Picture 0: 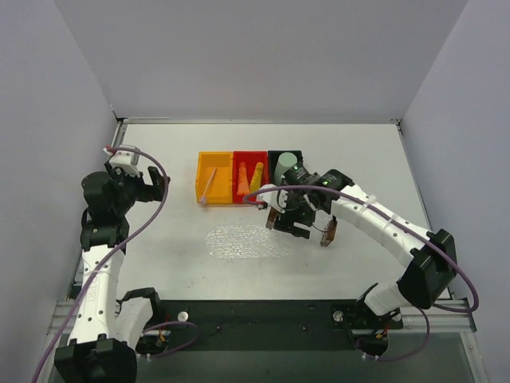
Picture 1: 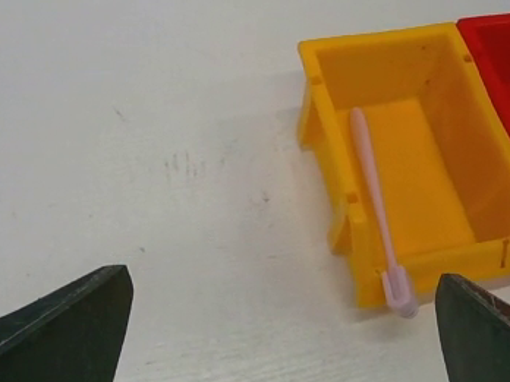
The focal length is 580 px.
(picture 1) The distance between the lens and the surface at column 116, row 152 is 443mm.
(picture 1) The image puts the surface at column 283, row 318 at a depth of 387mm.
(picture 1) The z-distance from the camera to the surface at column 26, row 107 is 459mm.
